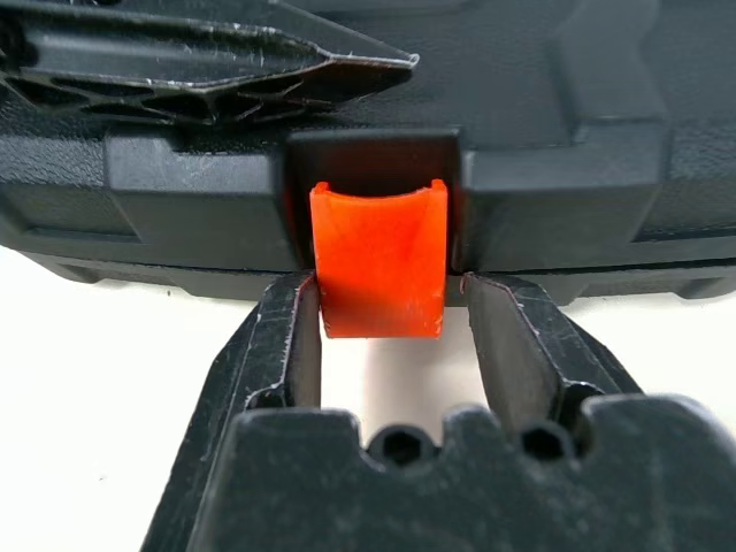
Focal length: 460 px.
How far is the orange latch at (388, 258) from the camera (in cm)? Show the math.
Actual span ~ 2.8 cm
Endpoints: (316, 258), (445, 258)
Apparent span = 445 - 316 = 129 px
Distance from the camera = focal length * actual span / apparent span = 460 * 2.8 / 129 = 10.0 cm
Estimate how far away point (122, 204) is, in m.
0.095
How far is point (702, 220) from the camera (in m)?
0.095
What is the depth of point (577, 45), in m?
0.098
